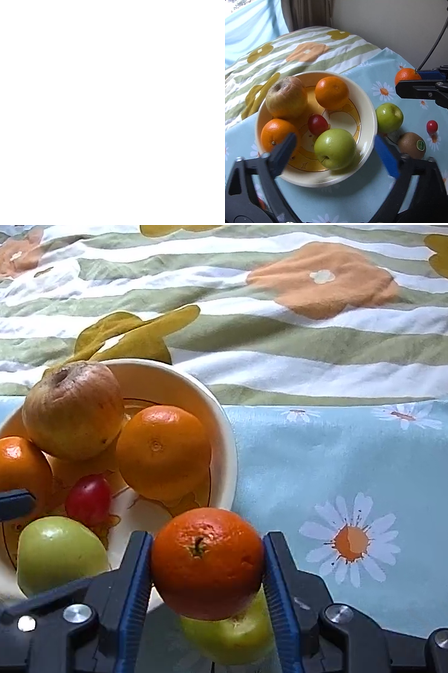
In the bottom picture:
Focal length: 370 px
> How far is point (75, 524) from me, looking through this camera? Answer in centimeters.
19.3 centimeters.
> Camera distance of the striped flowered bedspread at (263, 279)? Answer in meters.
0.654 meters.
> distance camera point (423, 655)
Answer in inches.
2.6 inches.
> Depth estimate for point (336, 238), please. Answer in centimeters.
71.2 centimeters.
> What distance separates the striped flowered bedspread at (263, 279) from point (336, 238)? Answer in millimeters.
241 millimeters.
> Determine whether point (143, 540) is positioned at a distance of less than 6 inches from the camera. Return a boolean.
True
